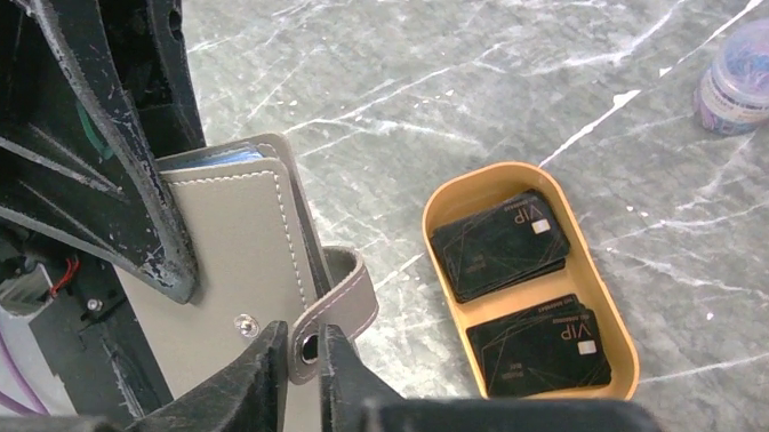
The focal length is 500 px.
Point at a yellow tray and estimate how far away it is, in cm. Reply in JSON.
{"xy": [490, 185], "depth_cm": 37.9}
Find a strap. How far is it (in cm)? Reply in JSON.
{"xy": [345, 309], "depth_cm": 16.0}
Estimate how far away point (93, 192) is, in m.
0.151
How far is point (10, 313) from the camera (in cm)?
50.1
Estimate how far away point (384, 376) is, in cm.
39.9
